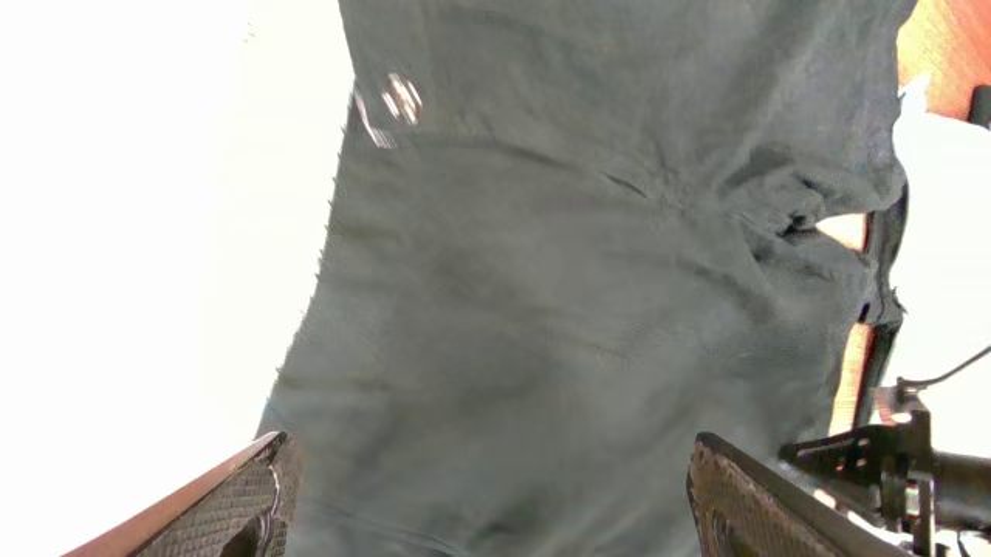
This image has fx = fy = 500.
How far forward must the end effector still travel before its fingertips come level with the dark cloth at (586, 302) (cm)? A rough figure will do. Digits only.
Answer: 19
Need the left-right offset of the dark cloth at (586, 302) wrt the fingertips. Answer in cm. A rough figure will do. Digits only. Count right as positive.
Answer: 5
